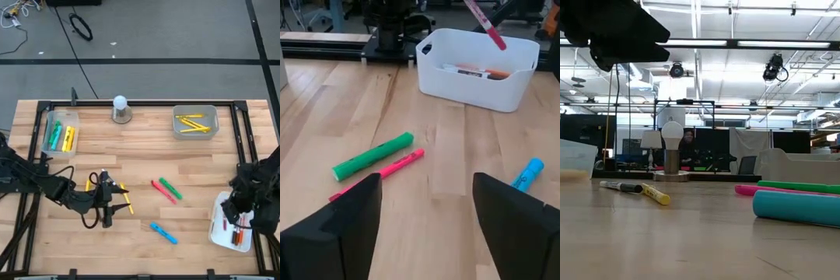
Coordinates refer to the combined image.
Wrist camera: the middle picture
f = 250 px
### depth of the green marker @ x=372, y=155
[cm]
32.8 cm

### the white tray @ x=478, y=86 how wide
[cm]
18.4 cm

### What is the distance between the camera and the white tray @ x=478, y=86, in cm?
41.6 cm

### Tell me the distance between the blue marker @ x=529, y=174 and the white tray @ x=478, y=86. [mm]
178 mm

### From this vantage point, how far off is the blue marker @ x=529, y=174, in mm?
299 mm

